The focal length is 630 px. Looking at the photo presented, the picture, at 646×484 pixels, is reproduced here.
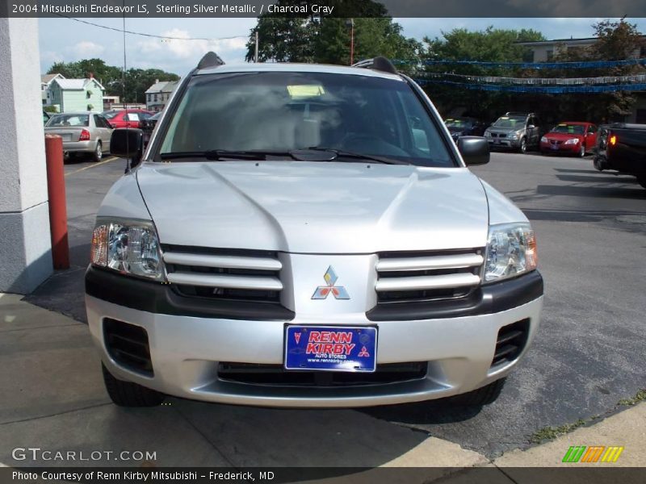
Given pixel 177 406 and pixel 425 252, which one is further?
pixel 177 406

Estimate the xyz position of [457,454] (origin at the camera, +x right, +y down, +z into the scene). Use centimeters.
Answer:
(61, 96, 283)

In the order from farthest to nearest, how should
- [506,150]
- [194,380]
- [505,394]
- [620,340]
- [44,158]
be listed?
[506,150], [44,158], [620,340], [505,394], [194,380]

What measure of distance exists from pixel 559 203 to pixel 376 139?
8.72 meters

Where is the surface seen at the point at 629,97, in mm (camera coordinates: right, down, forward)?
(15659, -7407, 32000)

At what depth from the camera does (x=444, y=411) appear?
3211 millimetres

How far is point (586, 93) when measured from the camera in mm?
32469

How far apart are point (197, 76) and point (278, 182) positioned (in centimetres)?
154

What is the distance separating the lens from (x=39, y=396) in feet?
10.7

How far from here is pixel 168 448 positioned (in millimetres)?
2793

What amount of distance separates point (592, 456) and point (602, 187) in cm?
1249

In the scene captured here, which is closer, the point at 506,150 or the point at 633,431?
the point at 633,431

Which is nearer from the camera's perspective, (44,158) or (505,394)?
(505,394)

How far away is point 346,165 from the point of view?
3258 millimetres

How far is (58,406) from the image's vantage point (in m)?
3.17

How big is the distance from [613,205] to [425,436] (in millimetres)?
9651

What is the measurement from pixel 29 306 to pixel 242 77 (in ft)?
7.80

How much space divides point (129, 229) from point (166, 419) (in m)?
1.03

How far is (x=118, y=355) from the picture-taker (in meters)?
2.59

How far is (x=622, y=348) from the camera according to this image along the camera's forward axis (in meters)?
4.15

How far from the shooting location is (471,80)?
37031 millimetres

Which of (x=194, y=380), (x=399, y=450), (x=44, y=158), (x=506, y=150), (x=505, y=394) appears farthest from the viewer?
(x=506, y=150)

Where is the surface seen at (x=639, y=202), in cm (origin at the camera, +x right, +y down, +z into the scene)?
(584, -72, 1153)
